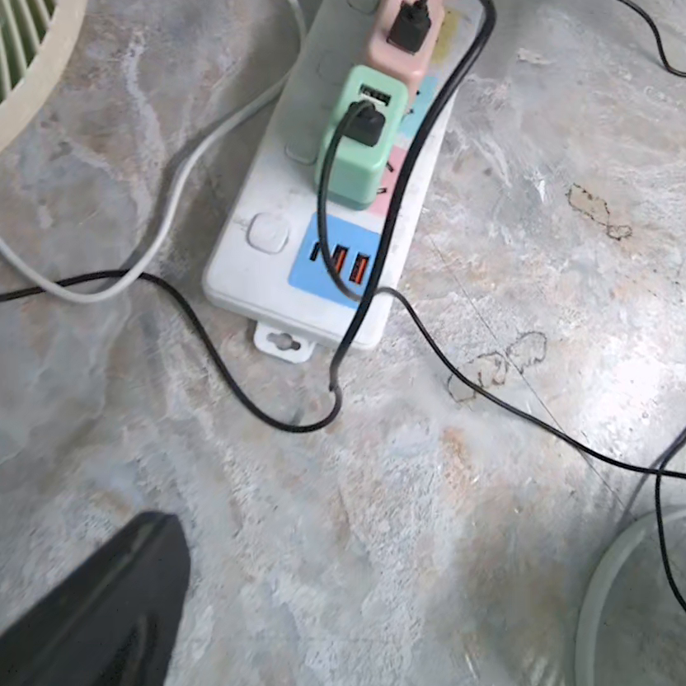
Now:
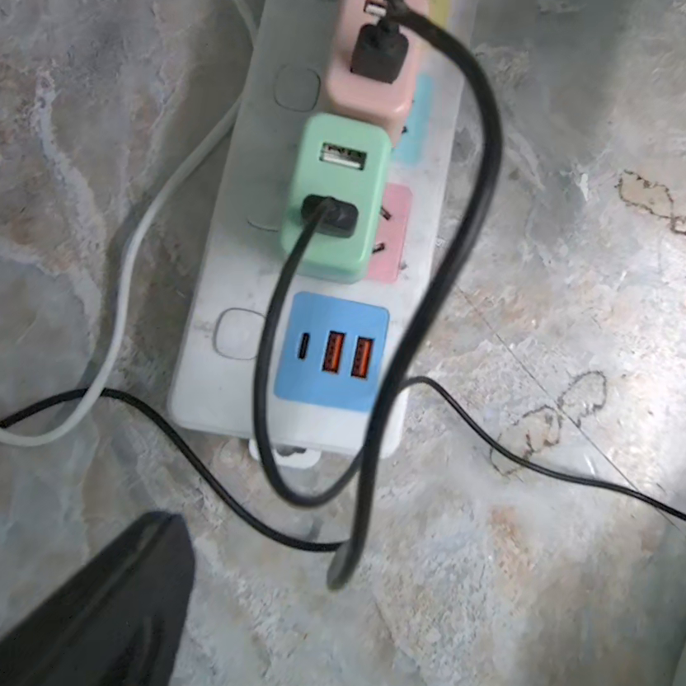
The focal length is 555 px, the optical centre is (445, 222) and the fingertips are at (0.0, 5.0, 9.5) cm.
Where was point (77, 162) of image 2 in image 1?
[152, 100]
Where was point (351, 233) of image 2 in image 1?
[375, 143]
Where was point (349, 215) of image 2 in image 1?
[378, 122]
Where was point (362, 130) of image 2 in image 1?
[390, 81]
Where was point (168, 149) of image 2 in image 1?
[223, 105]
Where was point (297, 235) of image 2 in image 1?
[335, 140]
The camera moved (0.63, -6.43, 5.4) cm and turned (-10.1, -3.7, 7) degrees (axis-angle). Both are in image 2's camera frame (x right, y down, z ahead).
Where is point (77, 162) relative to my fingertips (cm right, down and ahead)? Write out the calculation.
Same point in image 1: (152, 100)
Lens distortion: small
With the camera's turn undone = (152, 100) rotated by (10.1, 3.7, -7) degrees = (165, 35)
Shift in y = 35 − 162 = -127 px
Pixels from centre = 35 − 222 = -187 px
Depth = (focal length × move down − pixels from centre × move ahead) ÷ shift = (555 × (-6.43) − (-187) × 5.4) ÷ (-127) = (-3568.65 − (-1009.8)) ÷ (-127) = -2558.85 ÷ (-127) = 20.1 cm
Right of the camera = (x − centre x) × depth ÷ focal length = (77 − 445) × 20.1 ÷ 555 = -13.3 cm
Down from the camera = (y − centre y) × depth ÷ focal length = (162 − 222) × 20.1 ÷ 555 = -2.2 cm
Offset = (right, down, depth) − fingertips = (-13.3, -2.2, 20.1) − (0.0, 5.0, 9.5) = (-13.3, -7.2, 10.6) cm
Between the fingers? no
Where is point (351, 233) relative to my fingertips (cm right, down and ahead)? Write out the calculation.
Same point in image 1: (375, 143)
Lens distortion: small
With the camera's turn undone = (375, 143) rotated by (10.1, 3.7, -7) degrees = (394, 48)
Shift in y = 48 − 233 = -185 px
Pixels from centre = 48 − 222 = -174 px
Depth = (focal length × move down − pixels from centre × move ahead) ÷ shift = (555 × (-6.43) − (-174) × 5.4) ÷ (-185) = (-3568.65 − (-939.6)) ÷ (-185) = -2629.05 ÷ (-185) = 14.2 cm
Right of the camera = (x − centre x) × depth ÷ focal length = (351 − 445) × 14.2 ÷ 555 = -2.4 cm
Down from the camera = (y − centre y) × depth ÷ focal length = (233 − 222) × 14.2 ÷ 555 = 0.3 cm
Offset = (right, down, depth) − fingertips = (-2.4, 0.3, 14.2) − (0.0, 5.0, 9.5) = (-2.4, -4.7, 4.7) cm
Between the fingers? no
